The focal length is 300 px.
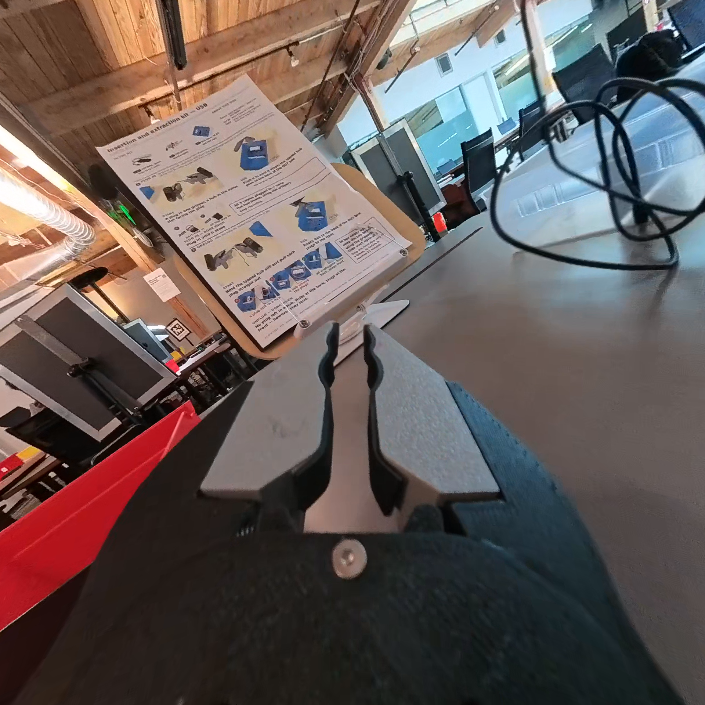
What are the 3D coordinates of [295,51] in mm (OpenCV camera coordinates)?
(-843, -4468, 4397)

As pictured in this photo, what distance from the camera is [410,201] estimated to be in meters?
0.994

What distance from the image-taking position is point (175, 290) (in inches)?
176.61

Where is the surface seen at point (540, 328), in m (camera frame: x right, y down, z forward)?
(0.170, -0.022, 0.268)

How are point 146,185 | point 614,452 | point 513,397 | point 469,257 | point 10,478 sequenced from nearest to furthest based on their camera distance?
point 614,452
point 513,397
point 146,185
point 469,257
point 10,478

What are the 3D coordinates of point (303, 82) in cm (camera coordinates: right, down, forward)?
(-80.5, -443.1, 486.0)

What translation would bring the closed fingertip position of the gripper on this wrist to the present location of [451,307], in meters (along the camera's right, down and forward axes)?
(0.140, -0.049, 0.266)

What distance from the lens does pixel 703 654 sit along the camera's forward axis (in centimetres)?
9.1

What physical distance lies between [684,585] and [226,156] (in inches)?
25.29

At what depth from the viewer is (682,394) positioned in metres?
0.156

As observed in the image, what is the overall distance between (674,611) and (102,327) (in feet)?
3.002

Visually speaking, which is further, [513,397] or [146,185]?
[146,185]

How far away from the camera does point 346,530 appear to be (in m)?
0.199

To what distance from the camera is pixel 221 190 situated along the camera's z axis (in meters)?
0.463

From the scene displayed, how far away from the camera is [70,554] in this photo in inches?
11.18

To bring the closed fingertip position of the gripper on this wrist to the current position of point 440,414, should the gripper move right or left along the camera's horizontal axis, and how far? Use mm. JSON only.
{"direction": "right", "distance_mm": 25}

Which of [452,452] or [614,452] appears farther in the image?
[614,452]

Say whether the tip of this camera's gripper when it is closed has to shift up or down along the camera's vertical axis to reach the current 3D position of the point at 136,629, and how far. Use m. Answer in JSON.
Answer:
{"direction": "down", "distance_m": 0.055}

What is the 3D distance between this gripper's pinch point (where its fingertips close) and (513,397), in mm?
144

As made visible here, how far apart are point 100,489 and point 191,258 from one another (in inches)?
11.52

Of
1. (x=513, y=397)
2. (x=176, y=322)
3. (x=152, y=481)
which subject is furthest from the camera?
(x=176, y=322)

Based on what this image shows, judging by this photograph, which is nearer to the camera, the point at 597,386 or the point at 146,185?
the point at 597,386

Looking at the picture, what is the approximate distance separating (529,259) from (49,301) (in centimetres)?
93.5

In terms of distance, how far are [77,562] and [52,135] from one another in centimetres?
447.2

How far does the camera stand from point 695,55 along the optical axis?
1.456 m

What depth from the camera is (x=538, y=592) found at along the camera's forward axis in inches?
1.81

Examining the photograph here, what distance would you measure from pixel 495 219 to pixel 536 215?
0.188ft
